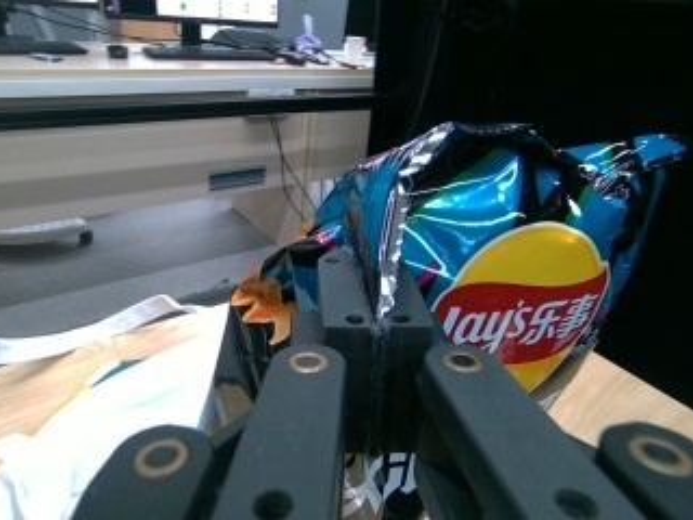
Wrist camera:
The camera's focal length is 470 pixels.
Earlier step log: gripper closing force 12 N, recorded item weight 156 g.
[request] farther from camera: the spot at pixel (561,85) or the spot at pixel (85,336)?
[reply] The spot at pixel (561,85)
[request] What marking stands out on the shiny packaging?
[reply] It has a yellow circle crossed by a red banner with white Lay's lettering and Chinese characters.
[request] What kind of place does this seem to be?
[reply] It looks like an office or workspace, with monitors and keyboards on a desk in the background.
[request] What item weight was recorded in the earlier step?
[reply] The recorded item weight was 156 g.
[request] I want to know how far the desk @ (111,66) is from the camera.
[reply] 1.13 metres
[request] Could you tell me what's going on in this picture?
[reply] A dark gripper is pinching a shiny blue Lay's bag above a wood-look surface, with a desk and computer equipment behind it.
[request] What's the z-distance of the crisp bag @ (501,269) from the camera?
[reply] 0.13 metres
